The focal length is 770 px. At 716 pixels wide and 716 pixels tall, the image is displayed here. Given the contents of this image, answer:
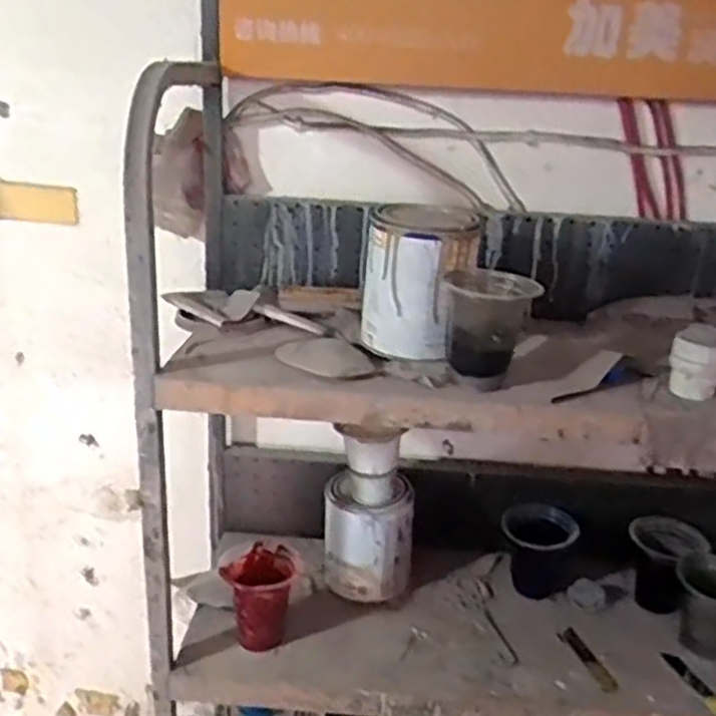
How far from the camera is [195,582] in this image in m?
0.95

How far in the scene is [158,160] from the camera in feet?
3.00

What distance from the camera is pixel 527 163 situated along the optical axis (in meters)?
0.96

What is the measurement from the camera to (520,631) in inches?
35.84

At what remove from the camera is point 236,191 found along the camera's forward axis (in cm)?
94.1

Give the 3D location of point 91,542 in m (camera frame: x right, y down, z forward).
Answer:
(-0.414, 0.286, 1.189)

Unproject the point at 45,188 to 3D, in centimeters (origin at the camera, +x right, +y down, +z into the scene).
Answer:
(-40.3, -21.9, 98.8)

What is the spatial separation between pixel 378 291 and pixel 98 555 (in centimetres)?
72.1

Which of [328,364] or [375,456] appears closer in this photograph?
[328,364]

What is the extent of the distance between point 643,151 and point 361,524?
0.56m

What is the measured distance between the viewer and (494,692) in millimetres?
824

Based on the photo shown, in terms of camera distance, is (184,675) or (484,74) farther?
(484,74)

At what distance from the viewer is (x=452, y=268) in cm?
72.8

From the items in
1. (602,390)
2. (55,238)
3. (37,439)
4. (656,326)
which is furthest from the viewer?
(37,439)

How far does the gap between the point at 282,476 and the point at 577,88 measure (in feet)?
2.04

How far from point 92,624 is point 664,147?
1.10 metres

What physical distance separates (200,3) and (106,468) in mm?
659

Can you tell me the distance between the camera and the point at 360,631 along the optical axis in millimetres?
899

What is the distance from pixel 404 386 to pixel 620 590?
1.647 ft

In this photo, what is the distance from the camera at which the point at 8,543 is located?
1201 mm

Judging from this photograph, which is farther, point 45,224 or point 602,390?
point 45,224

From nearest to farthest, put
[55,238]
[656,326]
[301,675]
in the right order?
[301,675] → [656,326] → [55,238]

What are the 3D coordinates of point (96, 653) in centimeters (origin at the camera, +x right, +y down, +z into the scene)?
(-43.3, 48.9, 126.9)
